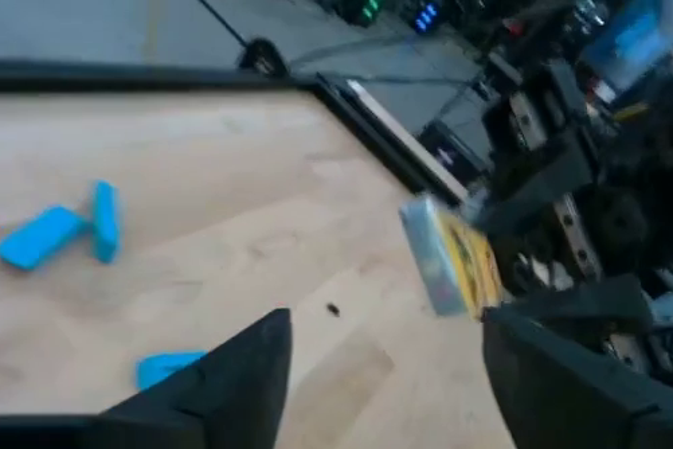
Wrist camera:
Query: How much reach is still needed along the approach axis to get level with the light-blue eraser near (34,242)?
Result: The forward distance from the fingertips along the gripper's axis to the light-blue eraser near (34,242) is 14 cm.
Query: In order to align with the light-blue eraser near (34,242), should the arm translate left or right?
Result: Aligning the TCP with the light-blue eraser near (34,242) requires a shift to the left.
